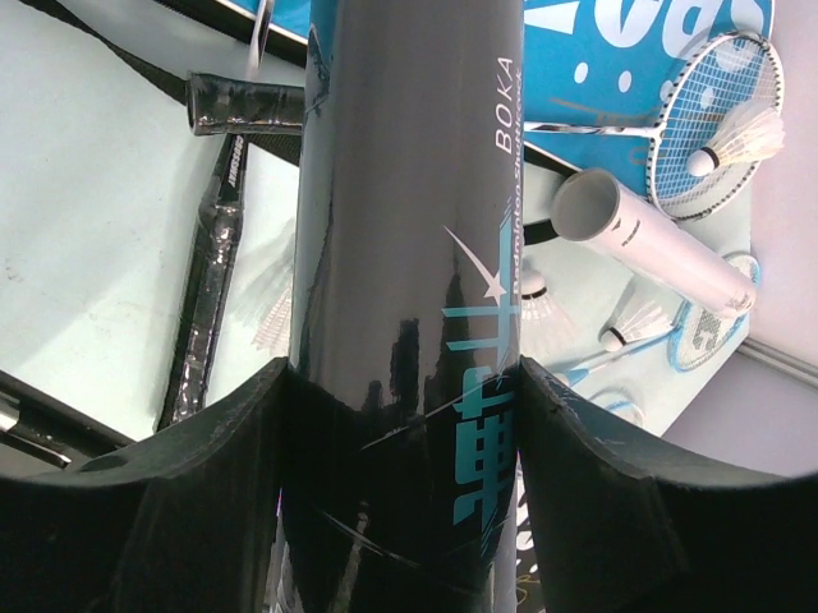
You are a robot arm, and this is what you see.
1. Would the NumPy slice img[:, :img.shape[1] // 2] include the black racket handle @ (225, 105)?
yes
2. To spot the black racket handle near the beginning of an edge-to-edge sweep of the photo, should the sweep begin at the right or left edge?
left
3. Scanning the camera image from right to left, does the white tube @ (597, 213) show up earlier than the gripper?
yes
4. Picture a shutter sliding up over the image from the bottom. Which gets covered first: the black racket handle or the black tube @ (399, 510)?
the black tube
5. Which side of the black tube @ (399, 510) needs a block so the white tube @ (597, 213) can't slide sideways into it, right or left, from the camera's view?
right
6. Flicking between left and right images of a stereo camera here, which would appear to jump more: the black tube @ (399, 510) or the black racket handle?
the black tube
